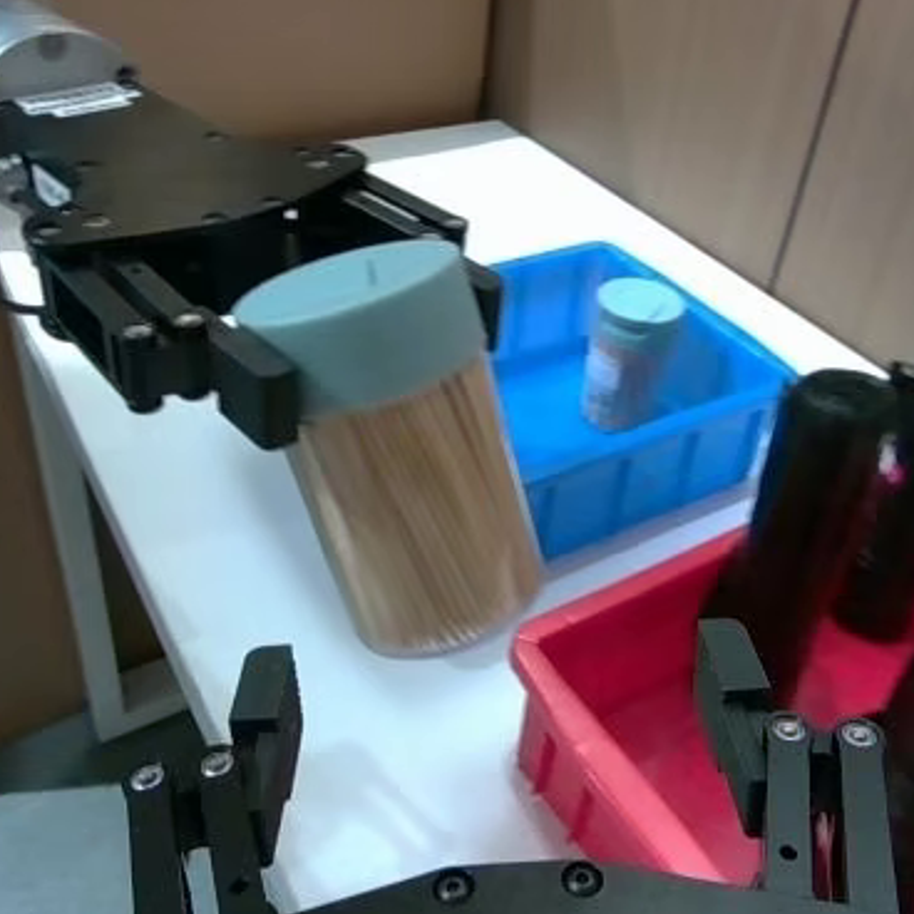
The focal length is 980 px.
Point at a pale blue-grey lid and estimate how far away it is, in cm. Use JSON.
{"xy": [376, 324], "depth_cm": 18.1}
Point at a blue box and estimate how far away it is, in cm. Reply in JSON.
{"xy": [592, 480], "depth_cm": 47.2}
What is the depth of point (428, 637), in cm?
20.3
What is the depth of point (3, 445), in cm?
85.7
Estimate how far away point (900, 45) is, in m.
0.605
